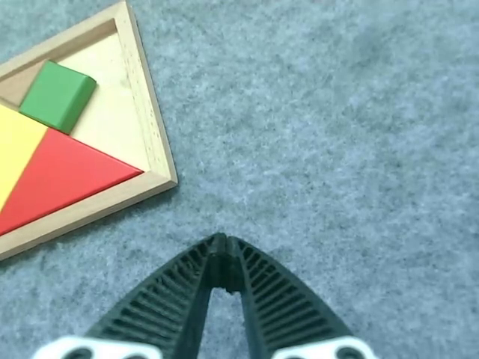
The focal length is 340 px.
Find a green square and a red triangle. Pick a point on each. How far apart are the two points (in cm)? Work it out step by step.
Green square: pixel (57, 97), depth ≈ 19.0 cm
Red triangle: pixel (67, 171), depth ≈ 17.5 cm
Difference in the image plane ≈ 4.4 cm
Depth difference = 19.0 - 17.5 = 1.5 cm
Total distance = sqrt(difference in the image plane^2 + depth difference^2) = sqrt(4.4^2 + 1.5^2) = 4.6 cm
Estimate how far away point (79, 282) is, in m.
0.167
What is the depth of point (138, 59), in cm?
18.6
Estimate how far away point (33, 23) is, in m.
0.230
